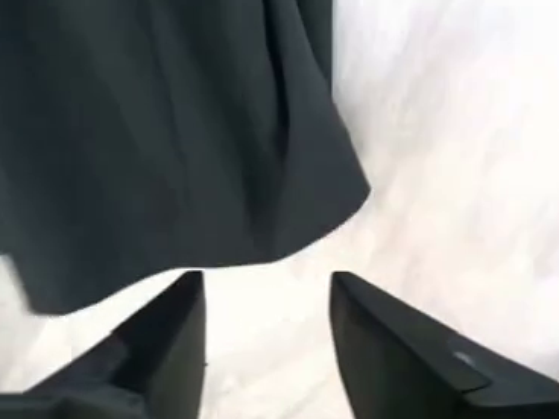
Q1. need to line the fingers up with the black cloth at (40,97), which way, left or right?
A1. left

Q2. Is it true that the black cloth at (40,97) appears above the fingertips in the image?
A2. yes

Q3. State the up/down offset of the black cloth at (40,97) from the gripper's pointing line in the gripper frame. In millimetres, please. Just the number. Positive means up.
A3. 34

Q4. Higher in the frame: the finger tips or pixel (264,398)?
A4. the finger tips

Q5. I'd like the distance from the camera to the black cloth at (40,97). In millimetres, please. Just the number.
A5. 172

